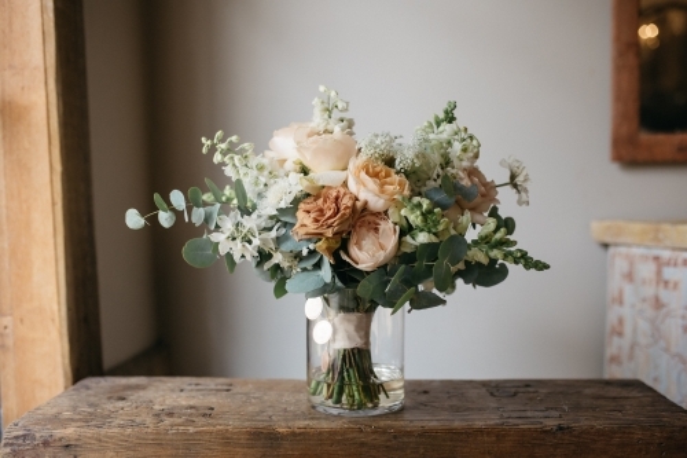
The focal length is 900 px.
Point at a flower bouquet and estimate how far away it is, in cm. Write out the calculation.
Location: (353, 231)
Edge pixels: (127, 215), (547, 264)
Size in the image = sqrt((547 - 127)^2 + (264 - 215)^2) = 423 px
Real size: about 42.9 cm
Distance = focal length * real size / size in the image = 900 * 42.9 / 423 = 91.3 cm
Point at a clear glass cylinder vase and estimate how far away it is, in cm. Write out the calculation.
Location: (353, 356)
Edge pixels: (340, 292), (367, 414)
Size in the image = sqrt((367 - 340)^2 + (414 - 292)^2) = 125 px
Real size: about 13.5 cm
Distance = focal length * real size / size in the image = 900 * 13.5 / 125 = 97.2 cm
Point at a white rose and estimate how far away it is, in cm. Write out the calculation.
Location: (324, 150)
Edge pixels: (296, 145), (355, 154)
Size in the image = sqrt((355 - 296)^2 + (154 - 145)^2) = 60 px
Real size: about 6.0 cm
Distance = focal length * real size / size in the image = 900 * 6.0 / 60 = 90.0 cm
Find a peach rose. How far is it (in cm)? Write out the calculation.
Location: (326, 213)
Edge pixels: (291, 231), (356, 200)
Size in the image = sqrt((356 - 291)^2 + (231 - 200)^2) = 72 px
Real size: about 7.0 cm
Distance = focal length * real size / size in the image = 900 * 7.0 / 72 = 87.5 cm
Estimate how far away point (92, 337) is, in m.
1.17
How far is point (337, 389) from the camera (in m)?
0.96
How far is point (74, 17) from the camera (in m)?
1.13
